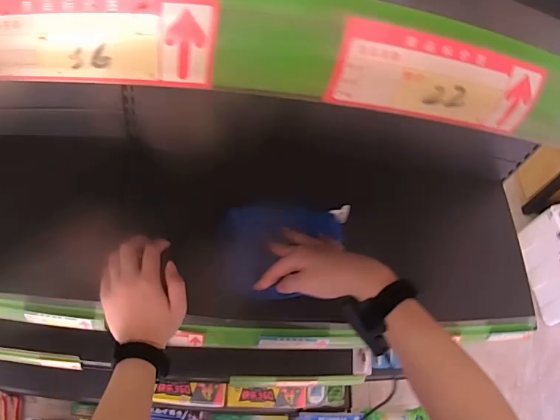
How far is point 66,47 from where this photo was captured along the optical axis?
13.7 centimetres

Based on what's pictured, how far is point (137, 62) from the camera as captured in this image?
14.7cm

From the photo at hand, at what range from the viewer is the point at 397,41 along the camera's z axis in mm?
148

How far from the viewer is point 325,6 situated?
0.137 metres

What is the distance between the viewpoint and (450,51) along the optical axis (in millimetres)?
151

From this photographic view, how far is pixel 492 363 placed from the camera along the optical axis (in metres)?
1.538

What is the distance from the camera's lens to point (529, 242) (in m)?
1.673

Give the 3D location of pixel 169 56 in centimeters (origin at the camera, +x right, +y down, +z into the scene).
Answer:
(-3.7, -5.3, 14.6)

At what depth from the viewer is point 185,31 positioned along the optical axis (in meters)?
0.139

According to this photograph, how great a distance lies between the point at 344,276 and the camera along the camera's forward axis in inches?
17.62
